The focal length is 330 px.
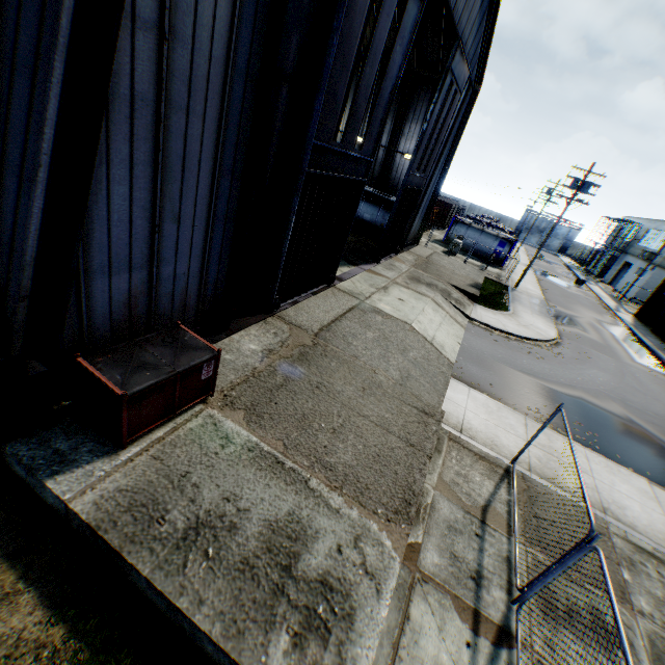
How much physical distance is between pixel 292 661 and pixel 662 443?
16.1 meters

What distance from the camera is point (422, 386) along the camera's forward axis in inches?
413

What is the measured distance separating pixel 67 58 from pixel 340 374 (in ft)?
24.7

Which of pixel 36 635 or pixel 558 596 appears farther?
pixel 558 596

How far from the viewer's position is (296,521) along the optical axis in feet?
17.5

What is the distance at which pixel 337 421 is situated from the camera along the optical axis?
24.7 feet

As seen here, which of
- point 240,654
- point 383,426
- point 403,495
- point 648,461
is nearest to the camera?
point 240,654

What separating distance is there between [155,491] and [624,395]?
1999 cm

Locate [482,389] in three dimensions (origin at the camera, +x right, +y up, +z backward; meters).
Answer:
(5.54, -2.09, -12.27)

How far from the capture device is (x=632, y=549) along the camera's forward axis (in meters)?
7.67

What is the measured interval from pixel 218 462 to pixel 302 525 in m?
1.78

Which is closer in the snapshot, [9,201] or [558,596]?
[9,201]

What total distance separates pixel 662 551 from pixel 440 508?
5835 mm

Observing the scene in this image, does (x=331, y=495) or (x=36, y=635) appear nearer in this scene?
(x=36, y=635)

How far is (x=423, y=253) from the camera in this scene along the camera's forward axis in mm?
26438

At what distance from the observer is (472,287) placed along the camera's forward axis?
860 inches

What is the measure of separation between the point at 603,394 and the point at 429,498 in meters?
13.2

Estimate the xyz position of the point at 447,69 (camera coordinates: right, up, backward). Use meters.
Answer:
(5.15, 11.81, -14.91)

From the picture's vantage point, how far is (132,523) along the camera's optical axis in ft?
15.2

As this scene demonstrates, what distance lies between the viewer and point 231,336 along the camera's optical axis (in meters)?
9.07

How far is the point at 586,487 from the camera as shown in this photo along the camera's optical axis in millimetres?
9008

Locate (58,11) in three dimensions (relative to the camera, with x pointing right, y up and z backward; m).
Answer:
(-2.80, 3.28, -3.40)

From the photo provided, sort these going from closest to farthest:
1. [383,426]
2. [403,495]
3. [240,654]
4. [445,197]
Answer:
[240,654], [403,495], [383,426], [445,197]
